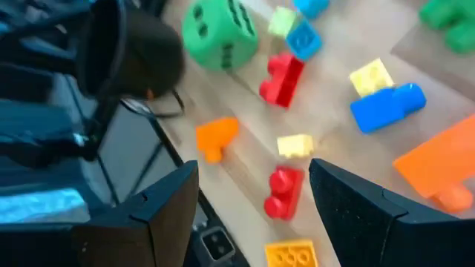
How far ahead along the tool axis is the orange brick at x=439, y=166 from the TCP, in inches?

~3.3in

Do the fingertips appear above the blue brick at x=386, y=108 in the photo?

nope

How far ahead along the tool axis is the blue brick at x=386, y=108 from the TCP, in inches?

~5.0in

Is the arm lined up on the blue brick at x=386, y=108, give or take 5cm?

nope

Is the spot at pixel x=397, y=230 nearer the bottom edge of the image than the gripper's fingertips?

yep

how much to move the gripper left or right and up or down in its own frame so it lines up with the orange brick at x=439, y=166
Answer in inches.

6.3in right and 1.6in down

